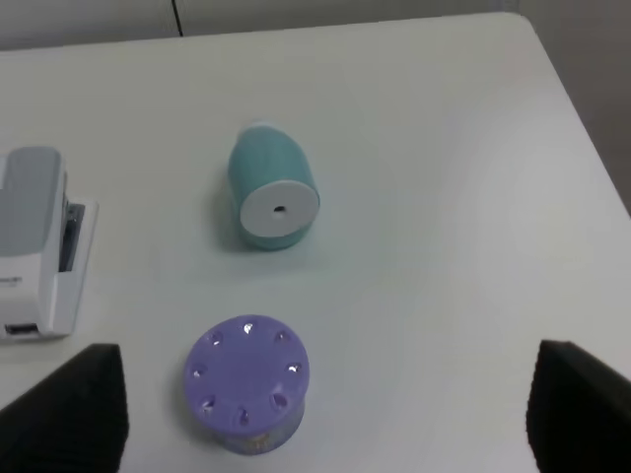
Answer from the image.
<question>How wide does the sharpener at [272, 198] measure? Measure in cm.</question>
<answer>It measures about 6.0 centimeters.</answer>
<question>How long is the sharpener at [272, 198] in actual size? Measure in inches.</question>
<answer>3.9 inches end to end.</answer>
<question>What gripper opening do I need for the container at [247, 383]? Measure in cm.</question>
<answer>Maybe 7.4 centimeters.</answer>
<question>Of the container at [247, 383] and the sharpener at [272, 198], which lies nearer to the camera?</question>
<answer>The container sits closer.</answer>
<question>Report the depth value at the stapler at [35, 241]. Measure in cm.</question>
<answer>The stapler at [35, 241] sits about 40.8 centimeters away.</answer>
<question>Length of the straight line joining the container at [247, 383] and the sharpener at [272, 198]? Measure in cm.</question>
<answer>Straight line: 13.2 centimeters.</answer>
